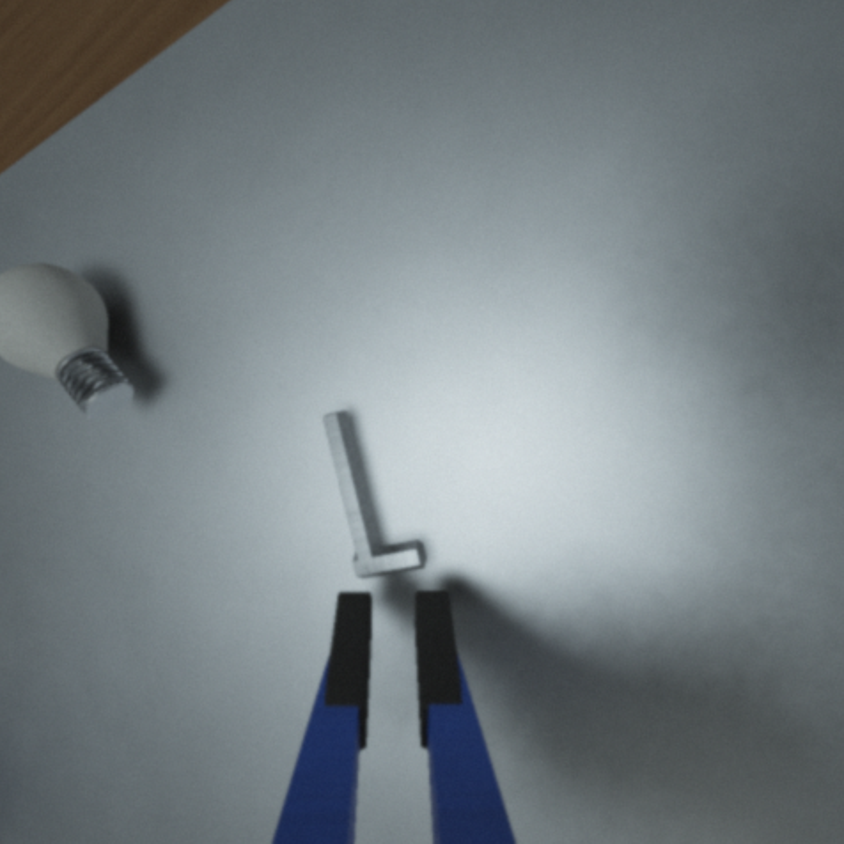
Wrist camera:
You're trying to reach the bulb at <55, 334>. Move left or right? Tell me briefly. -> Left, as far as I can tell.
left or right of the jaws: the spot at pixel <247, 580>
Tell me briefly. -> Left for the spot at pixel <247, 580>.
For alignment with the spot at pixel <227, 132>, would you move the gripper left or right? Tell me briefly. -> Left.
